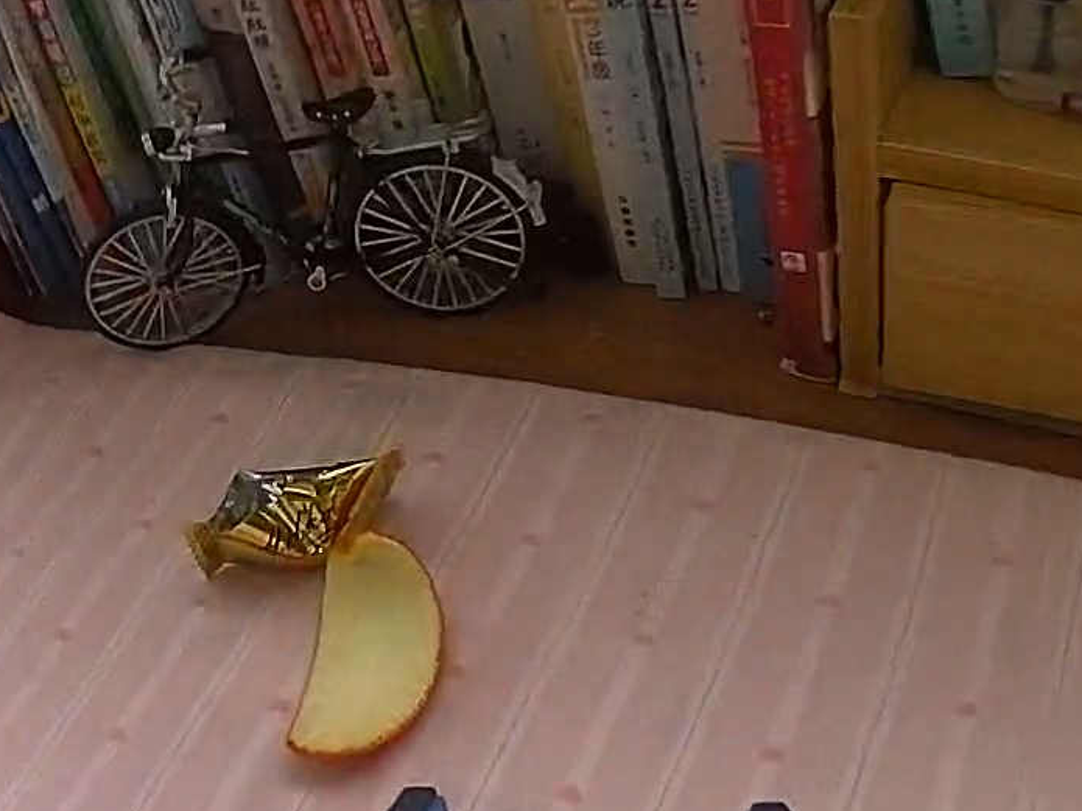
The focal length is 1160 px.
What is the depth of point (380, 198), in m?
0.385
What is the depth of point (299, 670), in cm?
32.2
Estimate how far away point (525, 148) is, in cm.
39.9
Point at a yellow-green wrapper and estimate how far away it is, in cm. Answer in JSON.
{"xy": [277, 514], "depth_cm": 32.5}
